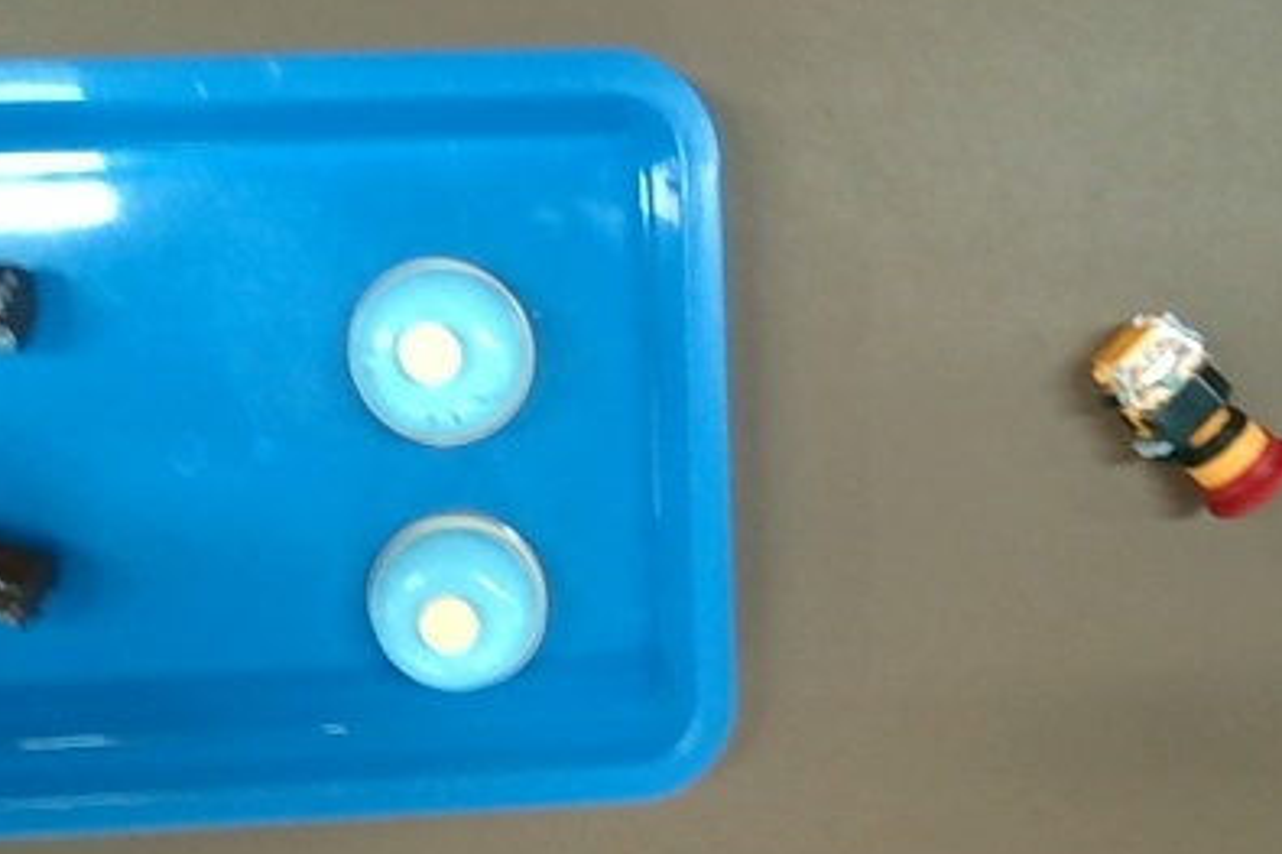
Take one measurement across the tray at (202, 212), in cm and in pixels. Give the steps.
Real span ≈ 25.8 cm
Edges: (206, 58), (230, 821)
Span in pixels = √((230 - 206)² + (821 - 58)²) = 763 px
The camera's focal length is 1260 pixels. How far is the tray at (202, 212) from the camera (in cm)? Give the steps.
Distance from the camera = focal length · real span / span in pixels = 1260 · 25.8 / 763 = 42.6 cm
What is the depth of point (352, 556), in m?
0.462
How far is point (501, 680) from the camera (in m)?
0.474
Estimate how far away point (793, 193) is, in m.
0.455
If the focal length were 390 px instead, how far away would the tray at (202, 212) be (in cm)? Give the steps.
Distance from the camera = focal length · real span / span in pixels = 390 · 25.8 / 763 = 13.2 cm
